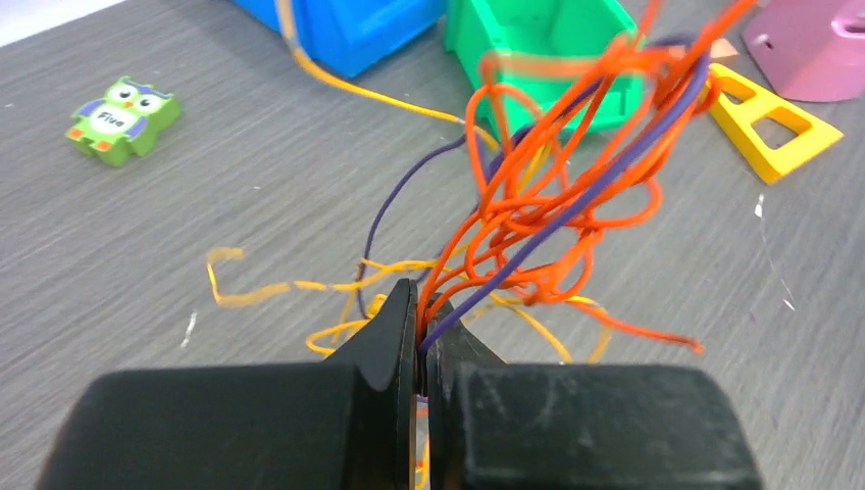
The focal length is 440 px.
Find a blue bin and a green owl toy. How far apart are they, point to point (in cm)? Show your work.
Blue bin: pixel (352, 31), depth ~ 34.1 cm
Green owl toy: pixel (121, 121), depth ~ 32.8 cm
Offset in the image plane ~ 18.6 cm
Depth offset = 34.1 - 32.8 = 1.3 cm
Total distance = sqrt(offset in the image plane**2 + depth offset**2) = sqrt(18.6**2 + 1.3**2) = 18.6 cm
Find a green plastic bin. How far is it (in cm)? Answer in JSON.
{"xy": [554, 28], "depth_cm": 43.3}
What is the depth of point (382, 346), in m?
0.091
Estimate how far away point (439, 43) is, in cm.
43.2
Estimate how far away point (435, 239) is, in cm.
32.5
